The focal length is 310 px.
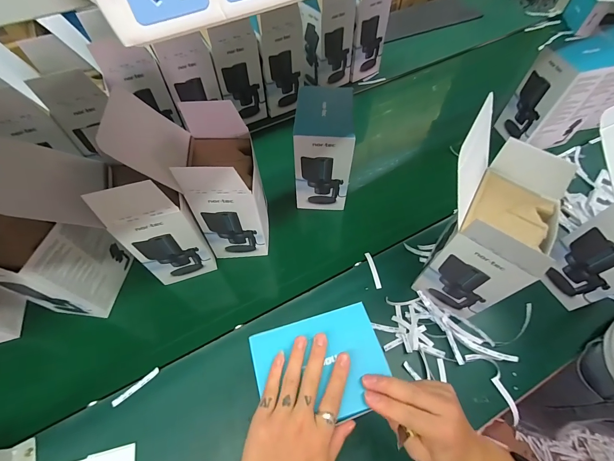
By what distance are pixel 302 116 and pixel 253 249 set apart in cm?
28.8

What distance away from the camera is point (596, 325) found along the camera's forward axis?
62.2cm

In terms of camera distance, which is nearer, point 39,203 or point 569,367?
point 39,203

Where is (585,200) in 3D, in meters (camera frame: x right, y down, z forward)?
(0.652, -0.072, 0.728)

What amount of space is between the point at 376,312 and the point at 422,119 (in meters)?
1.672

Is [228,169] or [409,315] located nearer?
[228,169]

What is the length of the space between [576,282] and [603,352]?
121 millimetres

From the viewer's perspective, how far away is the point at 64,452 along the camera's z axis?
1.691ft

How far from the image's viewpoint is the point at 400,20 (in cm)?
134.2

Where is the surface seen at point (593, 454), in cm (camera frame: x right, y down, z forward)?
(100.3, 78.1, 110.2)

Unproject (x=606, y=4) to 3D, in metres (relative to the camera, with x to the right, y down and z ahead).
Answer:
(0.950, -0.716, 0.978)

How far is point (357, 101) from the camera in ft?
3.510

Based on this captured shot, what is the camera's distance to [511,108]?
82.3 cm

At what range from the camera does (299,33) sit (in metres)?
0.755

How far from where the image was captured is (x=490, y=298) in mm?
507

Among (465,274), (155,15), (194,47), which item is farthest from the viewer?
(194,47)

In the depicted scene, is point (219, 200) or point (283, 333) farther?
point (219, 200)

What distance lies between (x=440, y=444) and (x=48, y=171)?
2.074ft

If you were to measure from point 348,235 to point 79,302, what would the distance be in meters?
0.633

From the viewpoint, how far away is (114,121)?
43.4 cm

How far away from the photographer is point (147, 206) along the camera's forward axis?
18.25 inches

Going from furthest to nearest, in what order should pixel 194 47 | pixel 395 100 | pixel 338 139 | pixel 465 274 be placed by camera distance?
1. pixel 395 100
2. pixel 194 47
3. pixel 338 139
4. pixel 465 274

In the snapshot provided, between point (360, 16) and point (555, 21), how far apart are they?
824 mm
